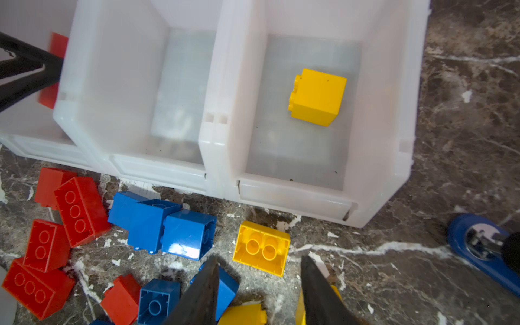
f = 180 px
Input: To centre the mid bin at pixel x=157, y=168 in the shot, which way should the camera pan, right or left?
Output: left
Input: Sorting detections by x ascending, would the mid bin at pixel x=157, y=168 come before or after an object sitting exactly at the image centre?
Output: before
